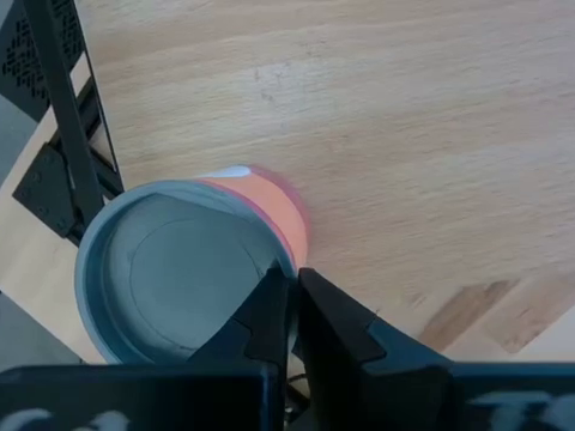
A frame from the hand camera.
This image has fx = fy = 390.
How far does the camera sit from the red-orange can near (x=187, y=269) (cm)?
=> Maybe 11.0 centimetres.
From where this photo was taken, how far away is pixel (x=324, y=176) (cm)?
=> 18.2 centimetres from the camera.
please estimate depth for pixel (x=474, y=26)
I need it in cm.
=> Somewhere near 16.8 centimetres.
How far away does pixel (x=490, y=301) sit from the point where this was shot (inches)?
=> Somewhere near 13.1 inches.
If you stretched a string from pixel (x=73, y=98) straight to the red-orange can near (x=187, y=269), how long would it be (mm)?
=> Best guess: 95 millimetres.
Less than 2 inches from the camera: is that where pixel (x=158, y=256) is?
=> No.
